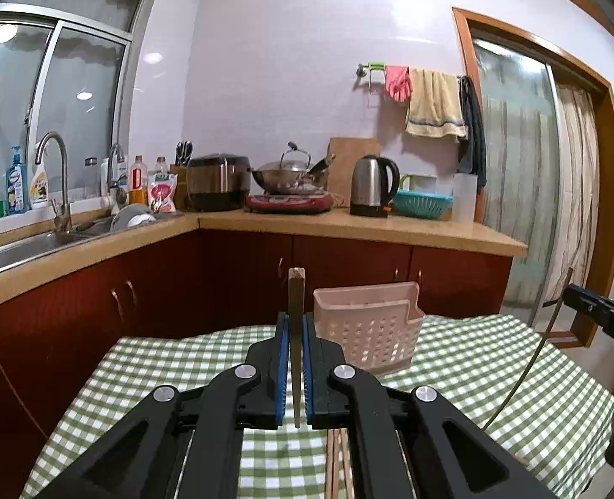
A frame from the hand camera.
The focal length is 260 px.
Input: Along the viewing direction, how far away is the spot at pixel (265, 260)? Answer in centimetres.
Output: 86.1
Input: which of the spot at pixel (284, 51) and the spot at pixel (155, 354) does the camera see from farther away
Output: spot at pixel (284, 51)
Input: Distance from the spot at pixel (177, 260) to the spot at pixel (155, 354)? Answer in centimetres.
Output: 43.4
Input: Estimate the camera's range to the spot at pixel (177, 260). Answer in centimetres.
Output: 79.3
Input: Quick check: how far is the spot at pixel (265, 260) from the spot at pixel (284, 51)? Answer in centimetres.
Output: 121.2
Input: Between the spot at pixel (136, 362) and the spot at pixel (397, 157), how far is it? Answer in centimetres.
Output: 131.2
Input: Range to the spot at pixel (343, 399)? Answer in centimetres.
Output: 6.5
